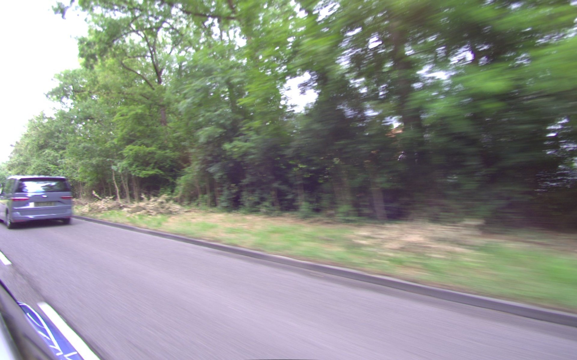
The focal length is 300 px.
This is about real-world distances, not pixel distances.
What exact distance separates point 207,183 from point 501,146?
10.9m

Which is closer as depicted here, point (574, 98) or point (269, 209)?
point (574, 98)

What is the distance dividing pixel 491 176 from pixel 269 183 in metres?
7.73

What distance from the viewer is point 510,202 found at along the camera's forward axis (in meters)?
6.49

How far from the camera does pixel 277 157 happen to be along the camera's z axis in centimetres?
1193

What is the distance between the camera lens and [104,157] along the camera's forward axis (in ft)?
62.7

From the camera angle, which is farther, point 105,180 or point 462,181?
point 105,180

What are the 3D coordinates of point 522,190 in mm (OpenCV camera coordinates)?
(4564, 209, 5734)

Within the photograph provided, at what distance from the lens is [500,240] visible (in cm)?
517

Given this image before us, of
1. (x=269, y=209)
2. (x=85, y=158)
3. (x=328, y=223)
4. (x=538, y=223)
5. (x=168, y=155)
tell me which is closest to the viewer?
(x=538, y=223)

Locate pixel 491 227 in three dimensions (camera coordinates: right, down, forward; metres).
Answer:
(4.30, 0.97, 6.20)

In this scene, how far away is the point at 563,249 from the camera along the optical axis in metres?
4.67

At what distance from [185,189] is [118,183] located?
23.4 feet

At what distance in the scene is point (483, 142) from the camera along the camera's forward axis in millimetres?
7014

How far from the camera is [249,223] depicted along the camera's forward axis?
30.7 ft

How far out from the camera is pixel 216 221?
33.1 feet

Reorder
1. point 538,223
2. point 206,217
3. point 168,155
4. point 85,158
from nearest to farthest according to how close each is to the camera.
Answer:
1. point 538,223
2. point 206,217
3. point 168,155
4. point 85,158

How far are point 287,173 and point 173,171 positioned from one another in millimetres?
11483

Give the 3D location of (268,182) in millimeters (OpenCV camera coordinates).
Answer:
(-658, 137, 12835)

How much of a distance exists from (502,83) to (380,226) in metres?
3.51

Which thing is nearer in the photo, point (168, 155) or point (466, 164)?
point (466, 164)

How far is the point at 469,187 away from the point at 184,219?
914 centimetres

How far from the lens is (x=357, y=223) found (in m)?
8.09
